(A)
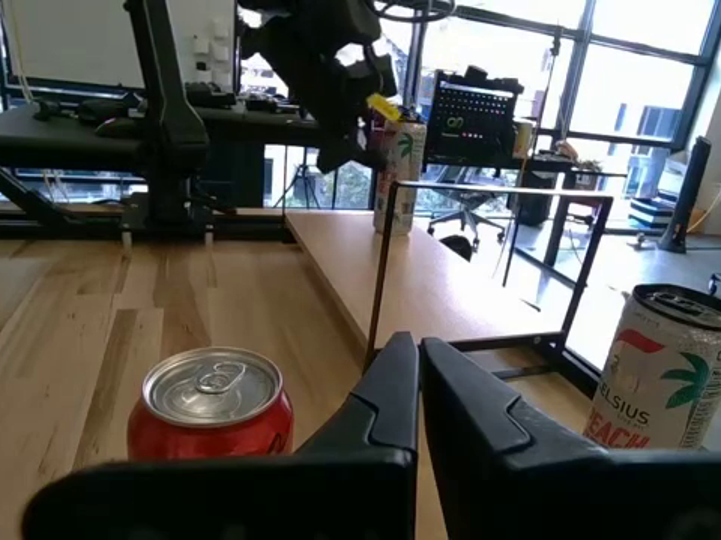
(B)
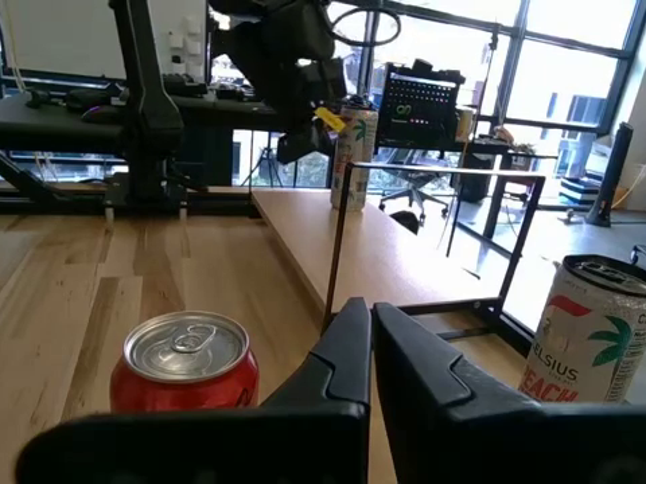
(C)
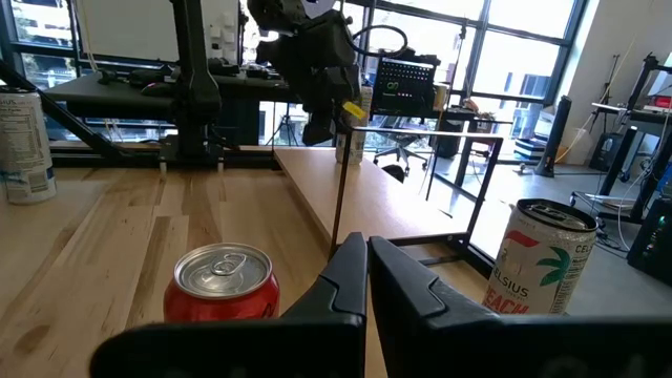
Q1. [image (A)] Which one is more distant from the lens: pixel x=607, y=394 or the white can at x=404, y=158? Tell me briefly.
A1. Looks like the white can at x=404, y=158.

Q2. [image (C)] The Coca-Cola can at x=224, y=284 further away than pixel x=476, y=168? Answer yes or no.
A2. No.

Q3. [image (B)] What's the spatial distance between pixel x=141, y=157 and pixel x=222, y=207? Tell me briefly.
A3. Around 14.6 cm.

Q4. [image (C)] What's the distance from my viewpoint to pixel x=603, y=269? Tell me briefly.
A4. 225.2 cm or so.

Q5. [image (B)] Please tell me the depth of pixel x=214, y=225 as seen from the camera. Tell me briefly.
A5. Maybe 69.9 cm.

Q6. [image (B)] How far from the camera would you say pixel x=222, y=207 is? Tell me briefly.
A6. Maybe 74.7 cm.

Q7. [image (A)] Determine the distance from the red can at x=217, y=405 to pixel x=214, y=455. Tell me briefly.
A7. Roughly 1.9 cm.

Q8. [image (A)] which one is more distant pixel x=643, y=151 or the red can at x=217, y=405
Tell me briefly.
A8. Pixel x=643, y=151.

